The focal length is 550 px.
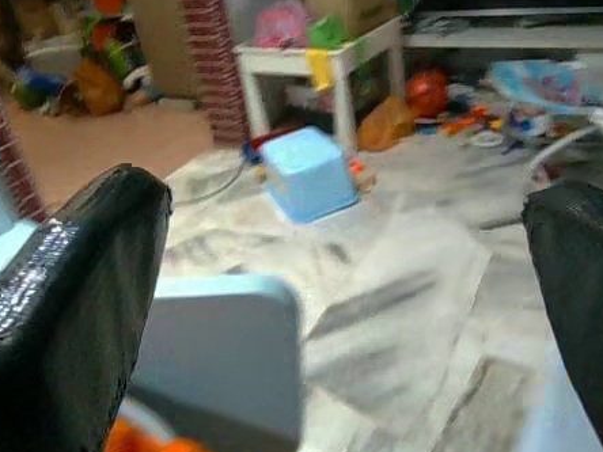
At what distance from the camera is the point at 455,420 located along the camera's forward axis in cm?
106.3

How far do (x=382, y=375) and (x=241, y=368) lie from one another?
0.754 meters

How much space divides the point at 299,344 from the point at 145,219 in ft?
1.280

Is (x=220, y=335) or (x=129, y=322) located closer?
(x=129, y=322)

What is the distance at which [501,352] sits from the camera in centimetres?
117.7

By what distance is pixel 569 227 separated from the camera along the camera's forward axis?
3.40 inches

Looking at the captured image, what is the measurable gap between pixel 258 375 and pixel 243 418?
0.048m

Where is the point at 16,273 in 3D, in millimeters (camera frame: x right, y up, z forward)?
(-33, -5, 65)

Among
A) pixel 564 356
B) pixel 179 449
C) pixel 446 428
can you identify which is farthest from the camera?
pixel 446 428

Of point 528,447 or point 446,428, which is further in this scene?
point 446,428

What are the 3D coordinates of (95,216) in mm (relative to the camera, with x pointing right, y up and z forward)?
(-28, 1, 76)

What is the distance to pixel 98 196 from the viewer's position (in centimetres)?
8.2

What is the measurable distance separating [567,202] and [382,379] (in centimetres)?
112.6

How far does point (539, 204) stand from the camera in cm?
9.7

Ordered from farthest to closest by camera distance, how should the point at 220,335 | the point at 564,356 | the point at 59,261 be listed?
the point at 220,335
the point at 564,356
the point at 59,261

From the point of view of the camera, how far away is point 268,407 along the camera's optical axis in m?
0.492

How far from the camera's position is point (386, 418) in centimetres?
108.7

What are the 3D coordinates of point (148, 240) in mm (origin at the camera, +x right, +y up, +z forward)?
(-25, -2, 91)

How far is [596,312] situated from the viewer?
0.263 ft

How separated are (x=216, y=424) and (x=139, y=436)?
0.164m

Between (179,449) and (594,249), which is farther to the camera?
(179,449)

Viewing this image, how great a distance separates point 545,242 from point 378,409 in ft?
3.528

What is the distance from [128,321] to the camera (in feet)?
0.274
